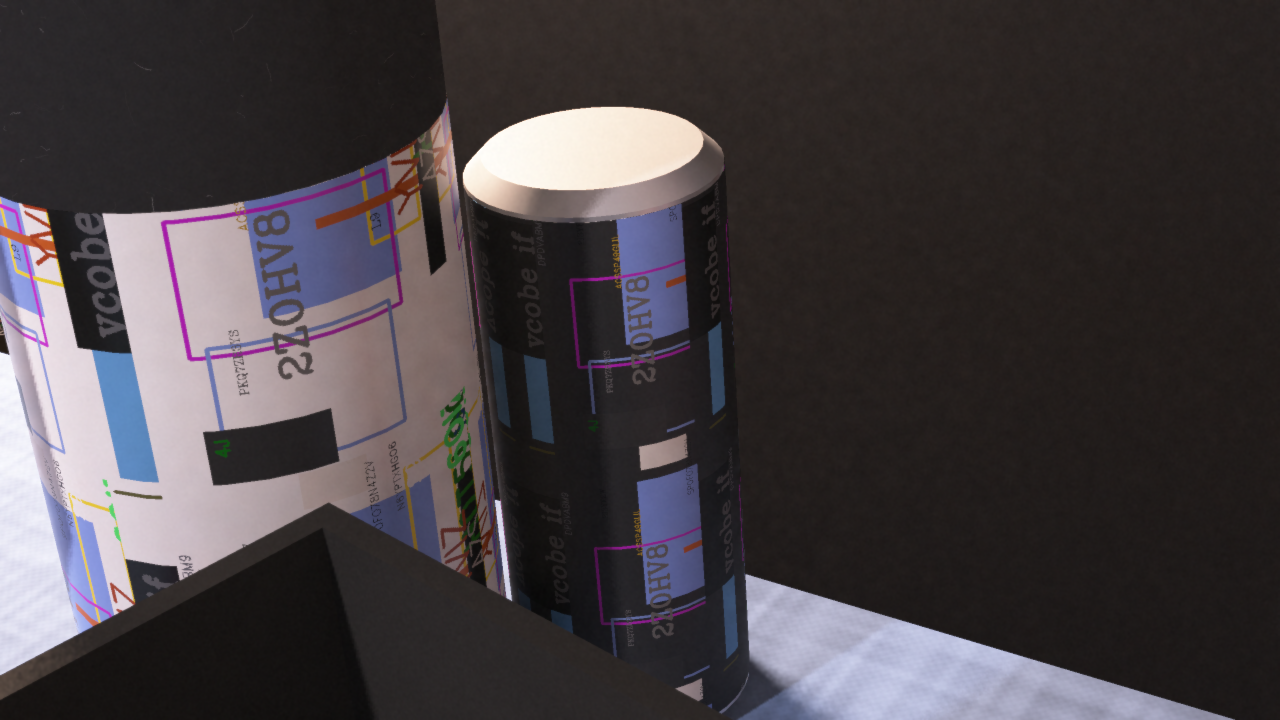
how far the surface at column 217, row 36 from the can located at column 616, row 386
Answer:
11.5 cm
how far the surface at column 446, row 337 from the surface at column 1241, row 430
Answer:
32.2 cm
how far the surface at column 100, row 43 from the surface at column 468, row 591
Answer:
10.7 cm
how far the surface at column 647, row 321 from the surface at column 212, row 663
Answer:
12.5 cm
Going by depth from the camera, is the can located at column 616, row 386 the nearer one relative to the surface at column 100, row 43?
Answer:
no
